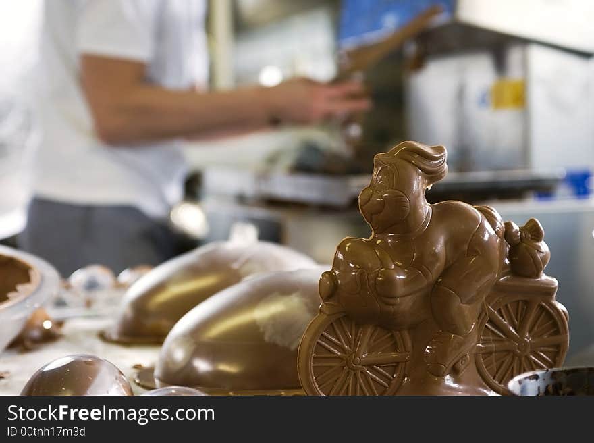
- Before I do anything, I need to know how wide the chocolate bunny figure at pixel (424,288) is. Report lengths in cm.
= 19.0
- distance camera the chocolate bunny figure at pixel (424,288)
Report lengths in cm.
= 95.0
